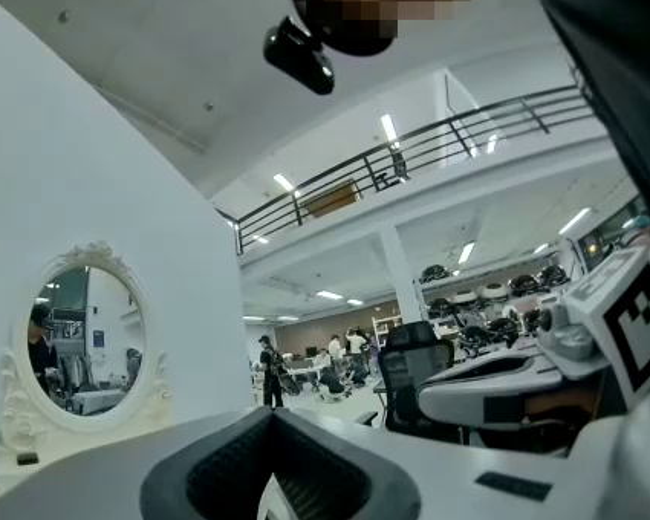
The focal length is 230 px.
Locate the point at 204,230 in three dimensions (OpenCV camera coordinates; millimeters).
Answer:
(-712, -201, 1267)

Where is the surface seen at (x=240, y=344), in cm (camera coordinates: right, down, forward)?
(-48.7, 50.2, 123.4)

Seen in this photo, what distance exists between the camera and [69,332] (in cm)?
44.5

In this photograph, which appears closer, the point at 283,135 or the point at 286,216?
the point at 286,216

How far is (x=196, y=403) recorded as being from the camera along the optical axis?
0.801 meters

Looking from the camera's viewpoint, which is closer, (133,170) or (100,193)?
(100,193)

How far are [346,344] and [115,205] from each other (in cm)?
573.0

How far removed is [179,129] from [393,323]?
6.683m

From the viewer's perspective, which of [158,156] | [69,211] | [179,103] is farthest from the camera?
[179,103]

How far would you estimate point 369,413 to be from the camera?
4.080ft

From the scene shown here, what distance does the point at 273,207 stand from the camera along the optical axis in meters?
4.186

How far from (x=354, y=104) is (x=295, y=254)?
3.125 metres

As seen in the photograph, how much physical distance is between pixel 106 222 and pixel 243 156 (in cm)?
461.6

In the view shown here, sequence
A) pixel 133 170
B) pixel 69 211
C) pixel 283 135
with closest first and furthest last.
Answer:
pixel 69 211, pixel 133 170, pixel 283 135

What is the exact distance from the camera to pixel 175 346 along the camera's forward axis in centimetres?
81.2

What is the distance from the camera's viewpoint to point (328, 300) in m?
5.446

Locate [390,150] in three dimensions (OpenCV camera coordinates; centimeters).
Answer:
(105.5, -169.7, 359.6)

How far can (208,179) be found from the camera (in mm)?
4832

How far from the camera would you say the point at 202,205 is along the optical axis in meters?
1.332

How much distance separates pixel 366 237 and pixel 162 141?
4365mm

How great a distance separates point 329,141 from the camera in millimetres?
4827

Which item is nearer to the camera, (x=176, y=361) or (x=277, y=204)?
(x=176, y=361)

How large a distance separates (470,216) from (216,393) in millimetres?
3863
